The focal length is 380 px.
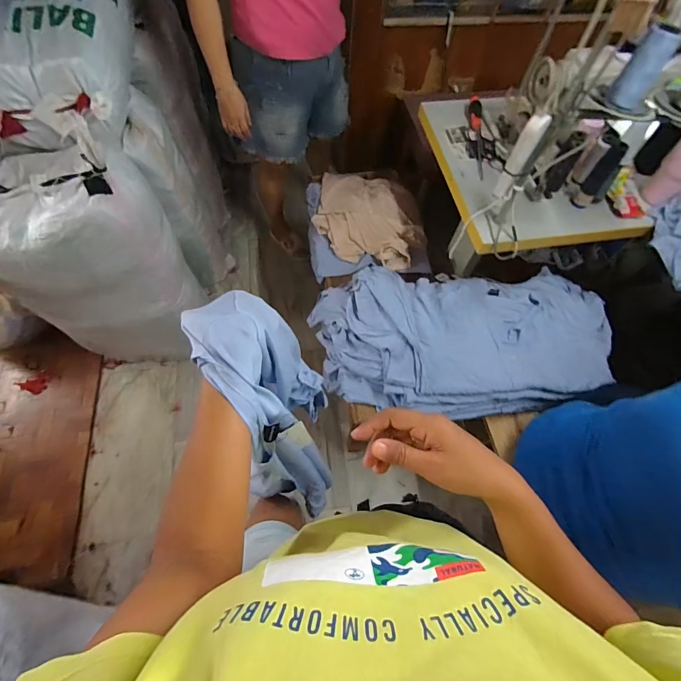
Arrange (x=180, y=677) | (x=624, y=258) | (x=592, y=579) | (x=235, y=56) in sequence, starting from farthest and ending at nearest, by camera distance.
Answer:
(x=624, y=258)
(x=235, y=56)
(x=592, y=579)
(x=180, y=677)

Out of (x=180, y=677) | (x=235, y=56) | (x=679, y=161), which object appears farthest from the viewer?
(x=235, y=56)

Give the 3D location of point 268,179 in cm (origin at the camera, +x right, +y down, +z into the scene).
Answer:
(-29.6, -66.3, 156.0)

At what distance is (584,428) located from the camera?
0.712m

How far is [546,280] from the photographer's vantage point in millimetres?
1019

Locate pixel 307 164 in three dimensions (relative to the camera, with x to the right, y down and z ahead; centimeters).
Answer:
(-14.5, -77.0, 165.3)

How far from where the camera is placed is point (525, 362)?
3.063 ft

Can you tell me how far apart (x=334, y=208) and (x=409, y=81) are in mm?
845

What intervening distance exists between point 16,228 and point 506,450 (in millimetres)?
1281

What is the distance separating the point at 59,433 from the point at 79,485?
0.763 ft

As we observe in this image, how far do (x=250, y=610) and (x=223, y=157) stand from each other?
6.868ft

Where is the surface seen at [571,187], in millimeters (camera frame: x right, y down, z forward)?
(574, -379, 937)

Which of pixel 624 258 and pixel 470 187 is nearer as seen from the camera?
pixel 470 187

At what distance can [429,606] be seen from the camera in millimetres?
240

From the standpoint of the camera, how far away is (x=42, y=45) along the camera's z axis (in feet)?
2.836

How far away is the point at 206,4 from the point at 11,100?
51.6 centimetres

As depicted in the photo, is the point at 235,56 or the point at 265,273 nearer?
the point at 235,56

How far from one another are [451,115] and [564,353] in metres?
0.723

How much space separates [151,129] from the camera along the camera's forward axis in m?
1.114

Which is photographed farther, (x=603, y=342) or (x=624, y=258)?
(x=624, y=258)

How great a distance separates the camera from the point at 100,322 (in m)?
1.334

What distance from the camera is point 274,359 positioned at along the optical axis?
50.8 cm

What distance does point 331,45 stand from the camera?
42.29 inches
